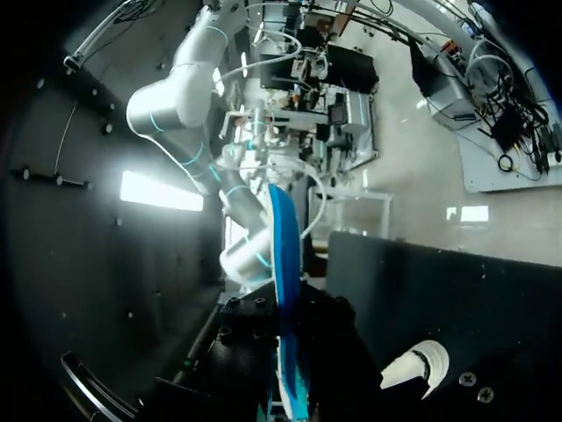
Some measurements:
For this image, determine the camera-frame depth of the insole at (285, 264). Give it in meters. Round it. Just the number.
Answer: 0.08
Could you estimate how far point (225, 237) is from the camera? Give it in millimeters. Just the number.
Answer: 5273
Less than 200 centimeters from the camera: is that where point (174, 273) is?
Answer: No.
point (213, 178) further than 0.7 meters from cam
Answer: No.
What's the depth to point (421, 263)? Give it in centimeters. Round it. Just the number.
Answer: 22
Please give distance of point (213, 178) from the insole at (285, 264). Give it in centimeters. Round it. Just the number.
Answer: 50
